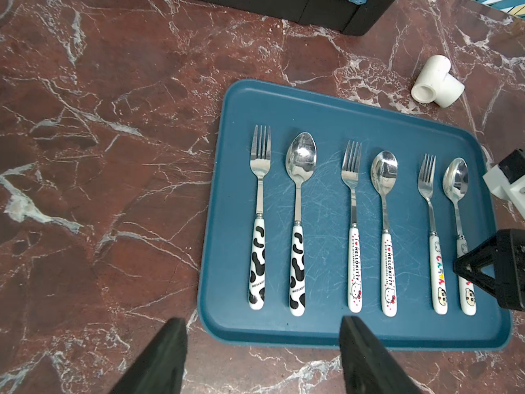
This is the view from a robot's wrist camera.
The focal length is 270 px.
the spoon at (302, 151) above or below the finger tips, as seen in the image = Above.
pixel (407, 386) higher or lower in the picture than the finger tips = Lower.
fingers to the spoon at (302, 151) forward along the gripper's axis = 9 in.
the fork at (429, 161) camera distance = 15 in.
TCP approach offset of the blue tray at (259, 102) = 11 in.
